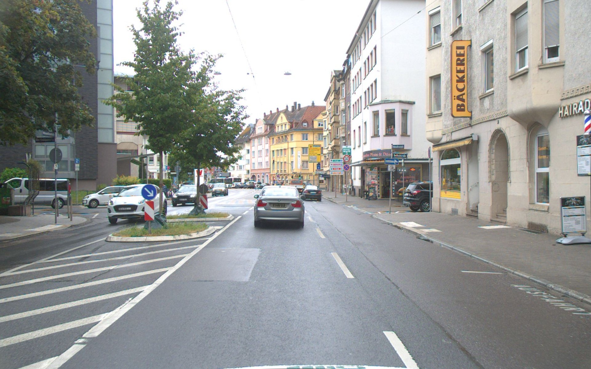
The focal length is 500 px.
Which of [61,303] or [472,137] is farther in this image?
[472,137]

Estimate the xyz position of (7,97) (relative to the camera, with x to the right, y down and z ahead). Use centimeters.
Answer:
(-1206, -329, 2046)

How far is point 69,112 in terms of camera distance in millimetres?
20773

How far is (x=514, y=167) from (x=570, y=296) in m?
10.2

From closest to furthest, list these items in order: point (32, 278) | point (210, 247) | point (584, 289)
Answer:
point (584, 289) < point (32, 278) < point (210, 247)

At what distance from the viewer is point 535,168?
51.4ft

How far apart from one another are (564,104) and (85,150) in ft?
123

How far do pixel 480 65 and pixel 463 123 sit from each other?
8.94ft

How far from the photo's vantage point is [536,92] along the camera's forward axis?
1416cm

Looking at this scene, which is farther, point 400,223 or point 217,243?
point 400,223

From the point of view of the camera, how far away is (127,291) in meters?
7.05

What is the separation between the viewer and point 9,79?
61.9 ft

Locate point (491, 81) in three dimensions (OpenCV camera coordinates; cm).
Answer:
(746, -370, 1940)

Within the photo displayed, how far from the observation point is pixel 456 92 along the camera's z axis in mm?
20390

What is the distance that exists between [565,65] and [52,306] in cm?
1351

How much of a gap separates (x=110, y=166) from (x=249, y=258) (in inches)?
1550

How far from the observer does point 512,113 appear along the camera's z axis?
51.4ft

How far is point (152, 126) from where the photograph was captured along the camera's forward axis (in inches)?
554

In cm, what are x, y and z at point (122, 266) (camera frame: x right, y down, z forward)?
(-335, 152, 936)

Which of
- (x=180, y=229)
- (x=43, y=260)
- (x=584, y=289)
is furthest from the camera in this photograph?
(x=180, y=229)

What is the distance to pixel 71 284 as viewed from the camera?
7.94 meters

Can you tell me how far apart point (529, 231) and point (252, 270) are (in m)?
9.78

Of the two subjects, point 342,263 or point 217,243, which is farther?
point 217,243
